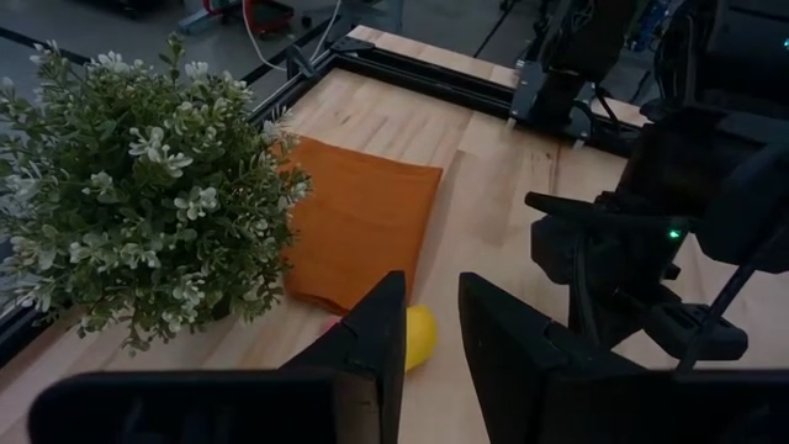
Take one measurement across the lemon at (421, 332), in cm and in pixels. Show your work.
Real size ≈ 4.9 cm
Opposite edges: (421, 364), (422, 305)
Size in pixels = √((422 - 421)² + (364 - 305)²) = 59 px
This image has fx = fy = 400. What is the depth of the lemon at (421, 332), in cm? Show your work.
Distance from the camera = focal length × real size / size in pixels = 400 × 4.9 / 59 = 33.2 cm
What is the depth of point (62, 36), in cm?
230.0
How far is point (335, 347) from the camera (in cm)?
6.6
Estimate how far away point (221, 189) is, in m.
0.218
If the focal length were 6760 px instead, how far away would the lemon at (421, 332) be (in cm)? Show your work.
Distance from the camera = focal length × real size / size in pixels = 6760 × 4.9 / 59 = 561.4 cm
